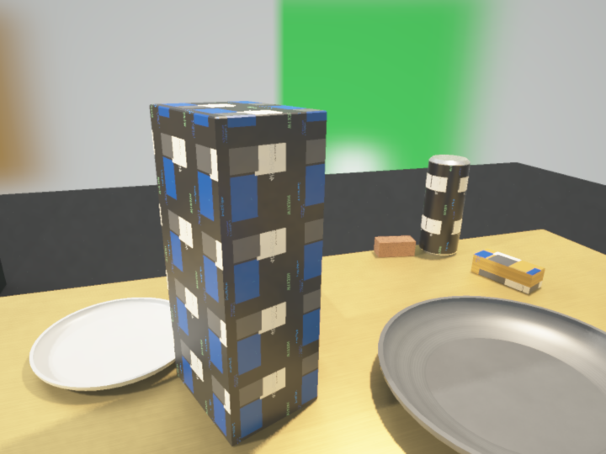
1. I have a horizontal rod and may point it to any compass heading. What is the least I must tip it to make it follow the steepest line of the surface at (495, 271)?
Approximately 90°
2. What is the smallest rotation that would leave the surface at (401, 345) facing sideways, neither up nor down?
Approximately 64°
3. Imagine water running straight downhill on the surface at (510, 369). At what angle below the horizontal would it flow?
Approximately 0°
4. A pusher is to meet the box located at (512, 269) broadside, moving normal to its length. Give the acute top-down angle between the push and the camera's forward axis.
Approximately 52°
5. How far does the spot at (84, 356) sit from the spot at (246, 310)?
Approximately 20 cm
